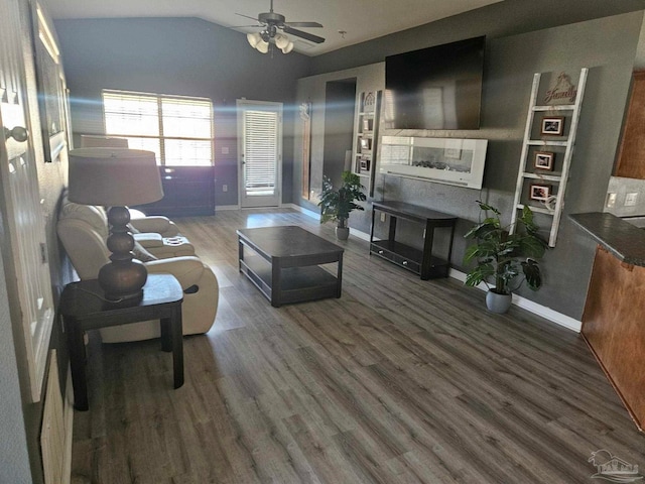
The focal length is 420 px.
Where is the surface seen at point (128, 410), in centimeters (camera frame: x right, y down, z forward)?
(-105, 91, 227)

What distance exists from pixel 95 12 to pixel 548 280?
22.0 feet

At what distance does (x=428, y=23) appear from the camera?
498cm

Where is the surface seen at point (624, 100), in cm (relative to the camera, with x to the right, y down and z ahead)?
(218, -102, 304)

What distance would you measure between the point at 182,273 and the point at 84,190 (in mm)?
958

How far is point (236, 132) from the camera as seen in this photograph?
7.82 m

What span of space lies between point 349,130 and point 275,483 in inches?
226

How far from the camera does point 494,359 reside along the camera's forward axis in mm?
2994

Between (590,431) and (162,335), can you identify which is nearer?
(590,431)

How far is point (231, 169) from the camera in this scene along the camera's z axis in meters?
7.98

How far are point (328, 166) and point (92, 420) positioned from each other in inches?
223

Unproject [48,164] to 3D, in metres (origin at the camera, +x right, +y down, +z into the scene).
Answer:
(-1.62, -0.46, 2.49)

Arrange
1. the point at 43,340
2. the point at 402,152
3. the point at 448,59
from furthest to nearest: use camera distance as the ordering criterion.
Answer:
the point at 402,152
the point at 448,59
the point at 43,340

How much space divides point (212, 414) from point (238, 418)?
15 centimetres

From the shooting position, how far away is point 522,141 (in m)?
3.80

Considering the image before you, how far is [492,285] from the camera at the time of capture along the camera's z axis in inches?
166

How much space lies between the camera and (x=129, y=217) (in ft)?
7.63

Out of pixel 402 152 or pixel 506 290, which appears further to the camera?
pixel 402 152

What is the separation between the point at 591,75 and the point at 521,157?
801 mm

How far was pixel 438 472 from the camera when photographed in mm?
1955

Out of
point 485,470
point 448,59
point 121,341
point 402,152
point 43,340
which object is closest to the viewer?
point 43,340

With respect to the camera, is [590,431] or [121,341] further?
[121,341]

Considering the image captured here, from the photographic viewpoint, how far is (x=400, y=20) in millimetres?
5105
